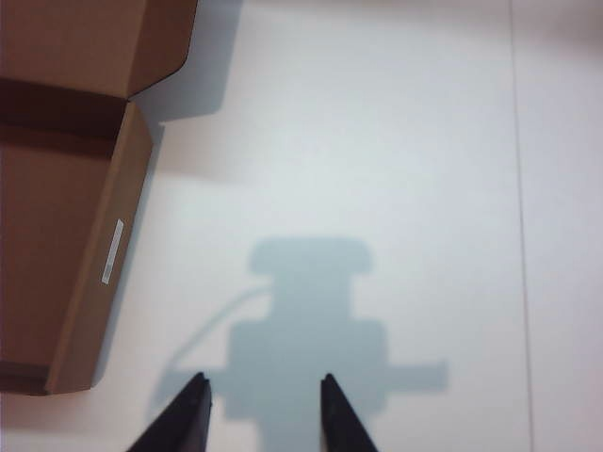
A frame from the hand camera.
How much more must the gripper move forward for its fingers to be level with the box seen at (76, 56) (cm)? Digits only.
24.4
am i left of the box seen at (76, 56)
No
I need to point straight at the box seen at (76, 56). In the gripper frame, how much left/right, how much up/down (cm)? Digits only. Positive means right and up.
[-15.3, 2.6]
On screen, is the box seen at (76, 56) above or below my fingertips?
Above
